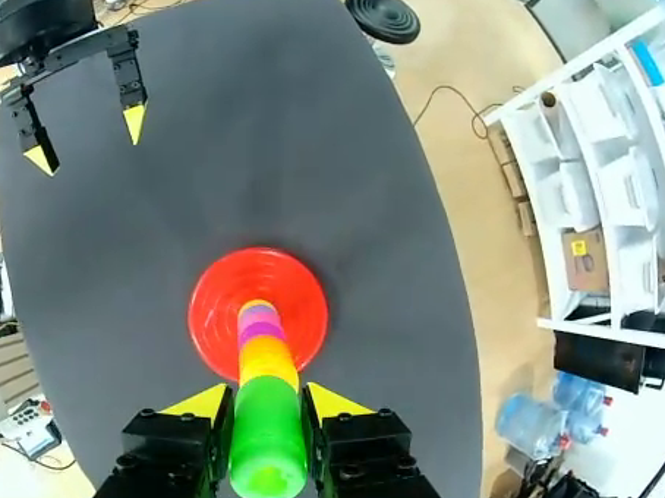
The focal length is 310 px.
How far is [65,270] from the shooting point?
308mm

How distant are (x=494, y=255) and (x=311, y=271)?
1236 mm

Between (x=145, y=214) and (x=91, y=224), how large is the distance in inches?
3.36

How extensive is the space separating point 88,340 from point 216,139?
0.33 metres

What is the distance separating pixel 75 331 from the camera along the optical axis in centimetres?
30.5

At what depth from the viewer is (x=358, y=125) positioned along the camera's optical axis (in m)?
0.42

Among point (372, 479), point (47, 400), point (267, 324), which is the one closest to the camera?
point (372, 479)

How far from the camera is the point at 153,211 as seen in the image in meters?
0.35

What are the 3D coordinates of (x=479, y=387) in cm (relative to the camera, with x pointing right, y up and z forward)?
(25.7, -22.0, 44.1)

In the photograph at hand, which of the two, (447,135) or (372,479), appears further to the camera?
(447,135)

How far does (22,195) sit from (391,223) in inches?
22.29

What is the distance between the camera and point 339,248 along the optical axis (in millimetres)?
400

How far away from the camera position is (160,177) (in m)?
0.35

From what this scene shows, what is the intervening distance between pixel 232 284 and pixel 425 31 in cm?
176.3

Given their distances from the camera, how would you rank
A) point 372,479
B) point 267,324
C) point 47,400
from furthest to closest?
point 47,400 → point 267,324 → point 372,479

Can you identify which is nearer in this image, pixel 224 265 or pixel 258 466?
pixel 258 466

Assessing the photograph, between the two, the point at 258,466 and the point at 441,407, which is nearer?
the point at 258,466

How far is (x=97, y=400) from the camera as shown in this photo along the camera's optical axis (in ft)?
0.99

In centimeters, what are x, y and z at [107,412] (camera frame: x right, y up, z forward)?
(-30.8, -22.9, 30.5)

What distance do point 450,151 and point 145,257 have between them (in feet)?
4.37

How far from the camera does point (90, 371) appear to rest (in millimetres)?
305

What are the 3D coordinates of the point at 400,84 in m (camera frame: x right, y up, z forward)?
(0.346, 0.771, 1.288)

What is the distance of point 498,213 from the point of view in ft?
4.45
